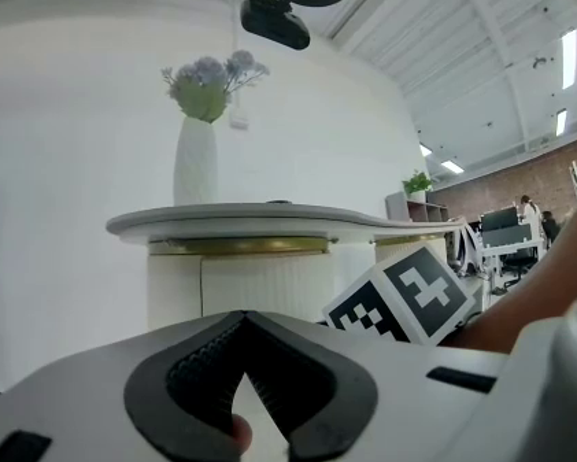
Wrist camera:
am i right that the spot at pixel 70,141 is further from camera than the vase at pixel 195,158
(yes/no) yes
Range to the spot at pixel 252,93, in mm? 957 mm
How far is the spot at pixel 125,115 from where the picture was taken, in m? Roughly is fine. 0.62 m
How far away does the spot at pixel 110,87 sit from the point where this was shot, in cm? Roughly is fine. 58 cm
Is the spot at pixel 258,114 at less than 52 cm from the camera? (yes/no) no
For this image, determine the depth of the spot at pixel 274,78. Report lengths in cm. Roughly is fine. 105 cm
